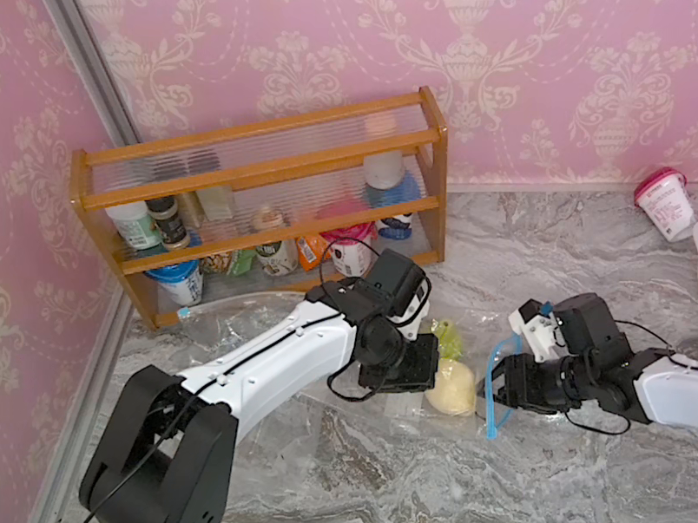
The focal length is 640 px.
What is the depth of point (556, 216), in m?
1.188
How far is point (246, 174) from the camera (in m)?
0.852
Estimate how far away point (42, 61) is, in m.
0.928
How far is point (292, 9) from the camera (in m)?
0.970
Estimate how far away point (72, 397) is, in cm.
100.4
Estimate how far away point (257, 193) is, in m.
1.017
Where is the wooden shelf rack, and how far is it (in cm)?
(196, 218), 95.4 cm
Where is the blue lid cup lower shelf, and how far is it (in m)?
(181, 284), 0.988 m
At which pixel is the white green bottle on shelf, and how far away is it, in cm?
(134, 221), 89.9 cm
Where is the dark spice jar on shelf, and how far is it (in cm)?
(167, 213), 89.1 cm
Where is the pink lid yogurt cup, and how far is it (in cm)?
(664, 195), 112.6 cm
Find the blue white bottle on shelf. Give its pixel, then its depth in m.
(389, 182), 1.017 m
